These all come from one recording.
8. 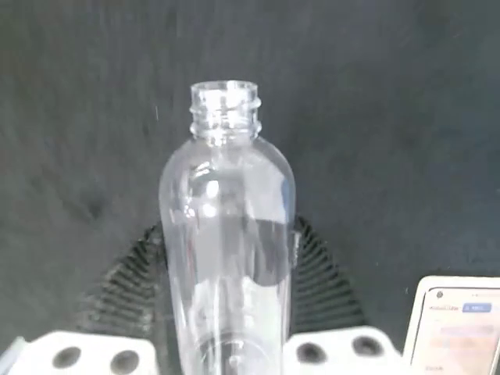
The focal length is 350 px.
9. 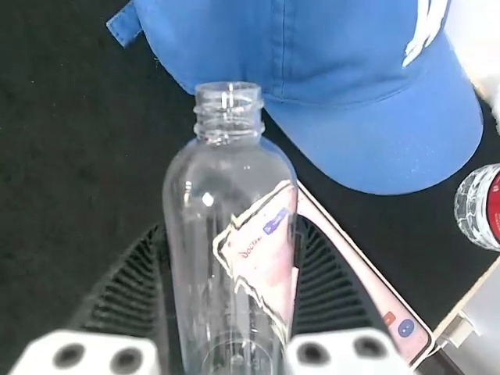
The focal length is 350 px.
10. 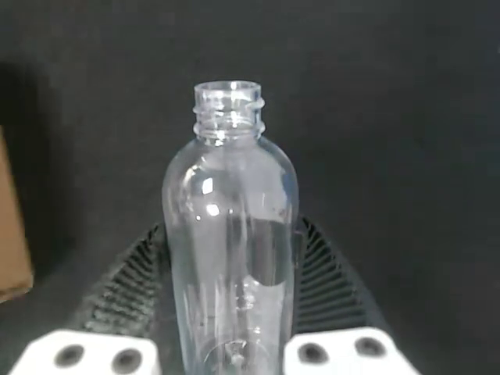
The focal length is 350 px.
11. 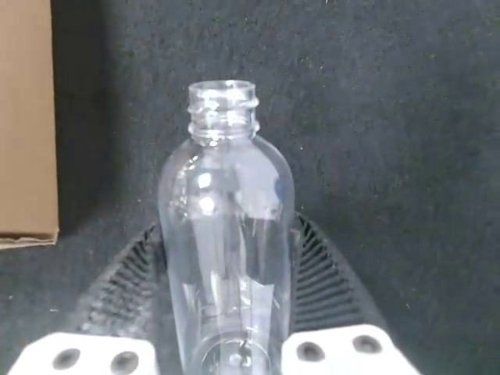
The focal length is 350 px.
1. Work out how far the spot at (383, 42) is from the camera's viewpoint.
Approximately 17.9 centimetres.
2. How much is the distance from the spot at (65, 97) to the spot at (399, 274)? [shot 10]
Approximately 22.3 centimetres.
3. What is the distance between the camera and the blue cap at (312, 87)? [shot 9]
Approximately 20.2 centimetres.
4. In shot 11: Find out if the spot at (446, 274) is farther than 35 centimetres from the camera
No.
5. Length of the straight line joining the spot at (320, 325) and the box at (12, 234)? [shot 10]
Approximately 17.7 centimetres.
